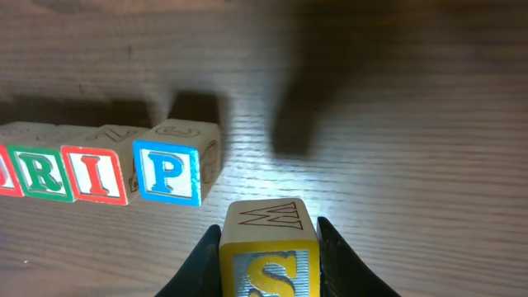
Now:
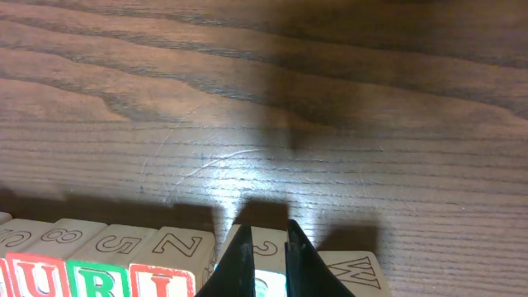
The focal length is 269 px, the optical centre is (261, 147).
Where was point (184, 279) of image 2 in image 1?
[109, 157]
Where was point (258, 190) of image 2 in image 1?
[187, 81]
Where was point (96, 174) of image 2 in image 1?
[36, 74]
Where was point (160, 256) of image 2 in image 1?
[91, 142]
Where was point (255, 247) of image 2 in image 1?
[176, 131]
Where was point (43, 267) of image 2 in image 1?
out of view
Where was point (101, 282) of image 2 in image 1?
[41, 166]
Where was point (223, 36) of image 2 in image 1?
out of view
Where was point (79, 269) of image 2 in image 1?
[19, 154]
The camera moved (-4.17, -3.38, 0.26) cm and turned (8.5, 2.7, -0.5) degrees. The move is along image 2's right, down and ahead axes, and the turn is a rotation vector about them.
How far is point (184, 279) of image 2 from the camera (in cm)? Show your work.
Match in image 1: (109, 157)
Lens distortion: small
With the camera's turn undone = (109, 157) rotated by (-8.5, -2.7, 0.5) degrees = (89, 197)
Disparity in x = 89 - 184 = -95 px
Pixels from centre = 89 - 261 = -172 px
Depth = (focal length * move right - pixels from centre * move ahead) / disparity = (269 * (-4.17) - (-172) * 0.26) / (-95) = (-1121.73 - (-44.72)) / (-95) = -1077.01 / (-95) = 11.3 cm
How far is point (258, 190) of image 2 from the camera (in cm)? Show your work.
Match in image 1: (187, 81)
Lens distortion: small
With the camera's turn undone = (187, 81) rotated by (-8.5, -2.7, 0.5) degrees = (176, 121)
Disparity in x = 176 - 258 = -82 px
Pixels from centre = 176 - 261 = -85 px
Depth = (focal length * move right - pixels from centre * move ahead) / disparity = (269 * (-4.17) - (-85) * 0.26) / (-82) = (-1121.73 - (-22.1)) / (-82) = -1099.63 / (-82) = 13.4 cm
